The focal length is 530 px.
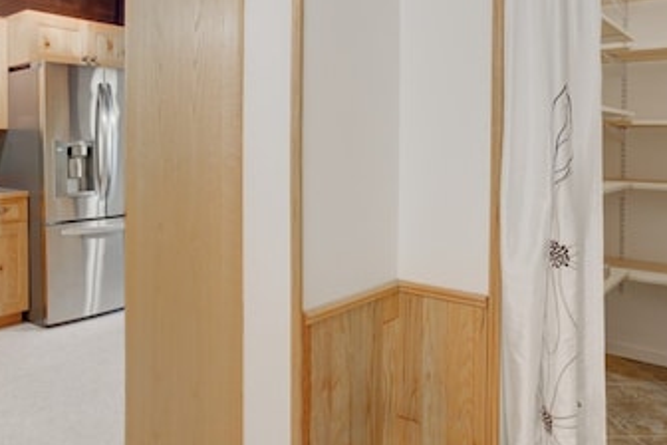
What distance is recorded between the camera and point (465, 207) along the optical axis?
1.63 m

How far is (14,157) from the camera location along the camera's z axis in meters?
4.00

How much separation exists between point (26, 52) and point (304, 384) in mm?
3637

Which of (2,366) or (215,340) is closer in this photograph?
(215,340)

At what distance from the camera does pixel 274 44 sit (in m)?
1.39

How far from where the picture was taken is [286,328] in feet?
4.84

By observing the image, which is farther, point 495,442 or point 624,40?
point 624,40

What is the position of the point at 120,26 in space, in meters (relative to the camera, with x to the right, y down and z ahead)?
(-1.93, -1.79, 4.60)

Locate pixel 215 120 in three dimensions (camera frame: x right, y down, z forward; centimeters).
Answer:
(-36, -32, 160)

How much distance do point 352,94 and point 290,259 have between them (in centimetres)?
52

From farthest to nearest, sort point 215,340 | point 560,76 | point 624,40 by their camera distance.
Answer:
point 624,40 → point 215,340 → point 560,76

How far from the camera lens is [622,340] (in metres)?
3.57

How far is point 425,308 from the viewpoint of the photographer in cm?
174

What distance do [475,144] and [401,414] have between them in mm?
902

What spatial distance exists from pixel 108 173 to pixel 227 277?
111 inches

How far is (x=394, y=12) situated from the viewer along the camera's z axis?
165 cm

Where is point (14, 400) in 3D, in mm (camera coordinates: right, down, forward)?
(-1661, 900, 2915)

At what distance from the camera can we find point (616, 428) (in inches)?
107

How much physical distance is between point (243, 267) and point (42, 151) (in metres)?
2.90

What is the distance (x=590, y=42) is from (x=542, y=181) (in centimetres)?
40

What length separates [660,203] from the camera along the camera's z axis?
3311 millimetres

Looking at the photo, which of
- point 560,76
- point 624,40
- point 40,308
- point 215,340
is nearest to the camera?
point 560,76

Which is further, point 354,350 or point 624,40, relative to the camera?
point 624,40
